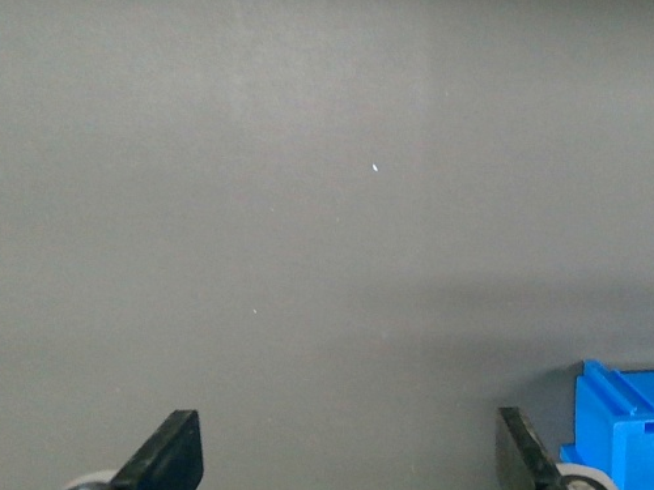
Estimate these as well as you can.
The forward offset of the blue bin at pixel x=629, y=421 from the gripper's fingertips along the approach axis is 32 cm.
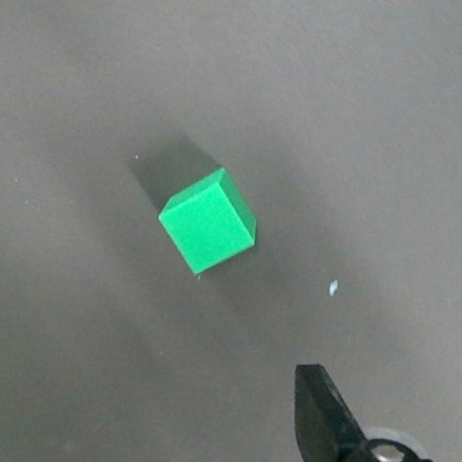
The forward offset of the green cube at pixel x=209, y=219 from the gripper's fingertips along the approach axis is 11 cm.
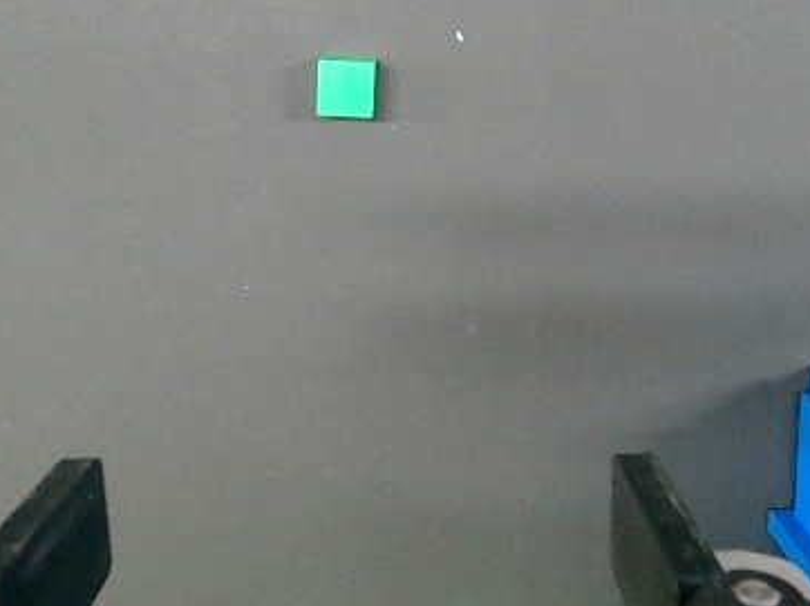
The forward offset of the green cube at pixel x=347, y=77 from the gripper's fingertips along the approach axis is 40 cm.
